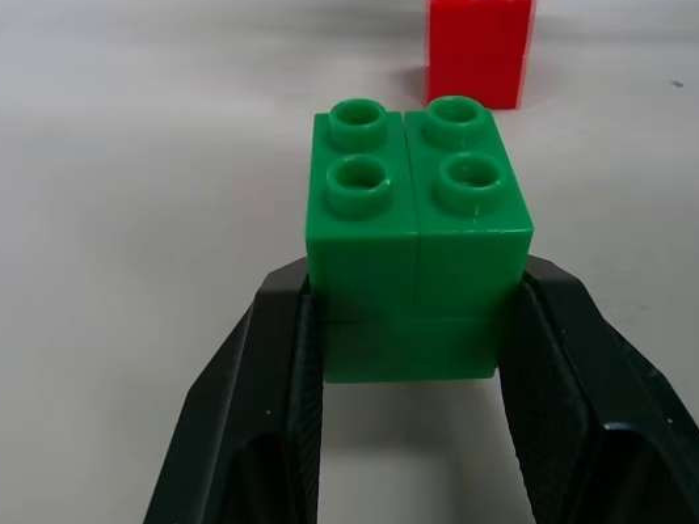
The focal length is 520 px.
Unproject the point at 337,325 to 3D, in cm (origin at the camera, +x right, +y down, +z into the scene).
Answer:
(-0.2, 1.0, 8.5)

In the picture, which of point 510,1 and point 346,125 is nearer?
point 346,125

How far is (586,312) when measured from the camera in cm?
7.0

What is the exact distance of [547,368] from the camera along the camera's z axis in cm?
6.8

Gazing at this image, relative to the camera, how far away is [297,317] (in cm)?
7.3

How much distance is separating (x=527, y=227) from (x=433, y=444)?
1.72 inches

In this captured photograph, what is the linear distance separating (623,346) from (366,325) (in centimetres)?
3.8

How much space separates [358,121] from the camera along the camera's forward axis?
0.09 meters

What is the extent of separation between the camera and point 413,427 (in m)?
0.09

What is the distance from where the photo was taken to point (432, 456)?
0.09 m

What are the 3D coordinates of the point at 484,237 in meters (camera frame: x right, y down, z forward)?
(0.019, -0.003, 0.072)

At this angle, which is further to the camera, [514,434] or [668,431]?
[514,434]

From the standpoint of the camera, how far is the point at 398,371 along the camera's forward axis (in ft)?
0.31

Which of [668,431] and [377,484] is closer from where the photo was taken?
[668,431]

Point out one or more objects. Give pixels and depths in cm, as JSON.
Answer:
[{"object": "green cube", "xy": [417, 229], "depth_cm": 7.3}, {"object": "red cube", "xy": [479, 26], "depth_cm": 16.2}]

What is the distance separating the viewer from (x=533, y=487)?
0.07 m

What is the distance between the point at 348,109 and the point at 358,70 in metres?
0.12
